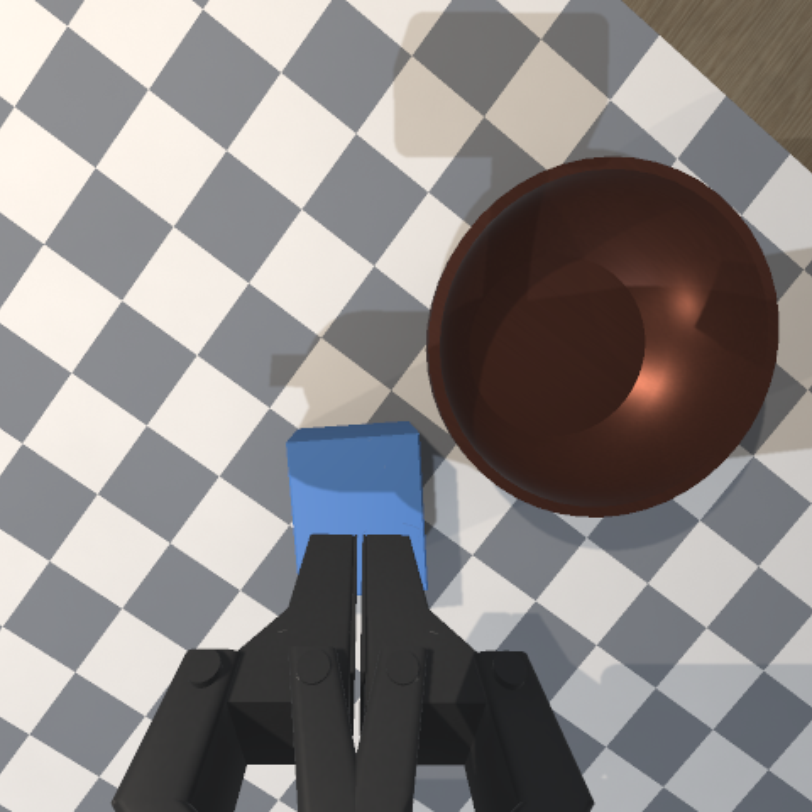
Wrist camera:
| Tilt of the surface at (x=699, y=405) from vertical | 25 deg |
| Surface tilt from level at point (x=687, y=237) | 70 deg |
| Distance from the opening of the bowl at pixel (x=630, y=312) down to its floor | 32 mm |
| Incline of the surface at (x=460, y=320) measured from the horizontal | 43 deg |
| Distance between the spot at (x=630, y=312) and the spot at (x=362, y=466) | 119 mm |
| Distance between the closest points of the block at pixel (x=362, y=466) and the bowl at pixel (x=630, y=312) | 9 mm |
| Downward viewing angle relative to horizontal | 81 deg |
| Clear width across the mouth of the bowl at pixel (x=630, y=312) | 104 mm |
